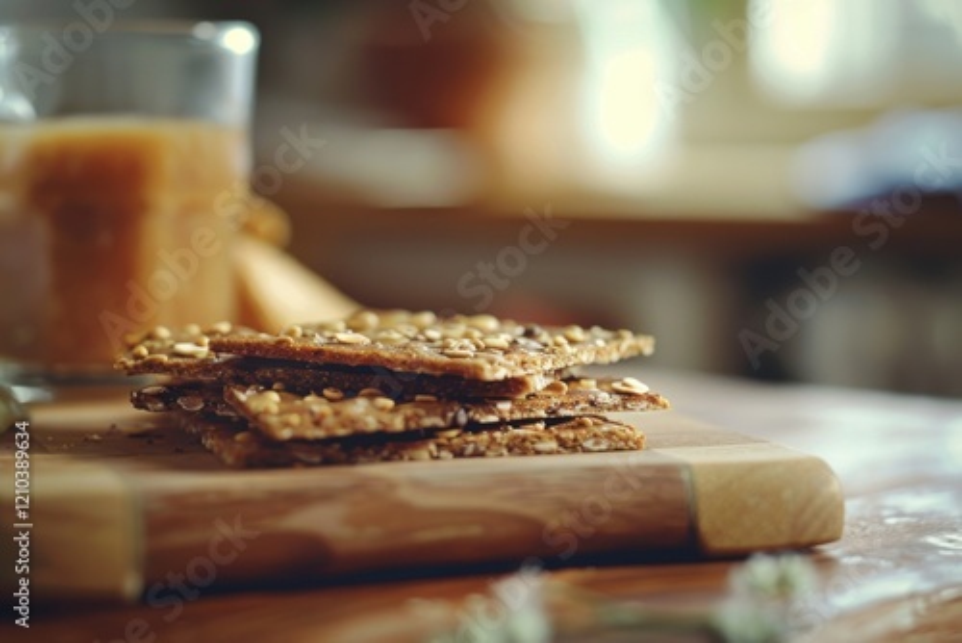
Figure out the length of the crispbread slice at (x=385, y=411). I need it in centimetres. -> 12.0
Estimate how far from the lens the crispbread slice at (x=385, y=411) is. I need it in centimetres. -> 49.2
